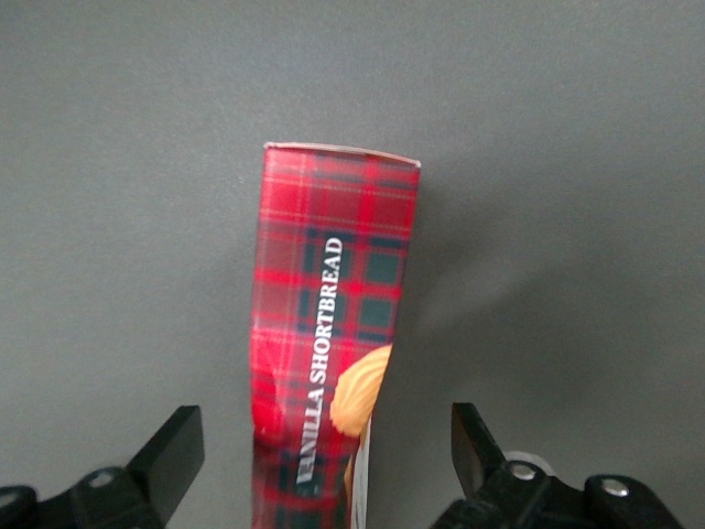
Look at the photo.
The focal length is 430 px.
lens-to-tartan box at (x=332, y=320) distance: 0.12 meters
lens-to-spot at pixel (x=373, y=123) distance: 0.20 meters
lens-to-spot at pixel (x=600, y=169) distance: 0.20 meters
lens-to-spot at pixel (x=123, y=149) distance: 0.21 meters
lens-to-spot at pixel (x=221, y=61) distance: 0.20 meters
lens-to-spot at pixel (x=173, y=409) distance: 0.23 meters
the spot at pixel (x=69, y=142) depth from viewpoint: 0.21 meters
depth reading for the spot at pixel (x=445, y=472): 0.23 meters
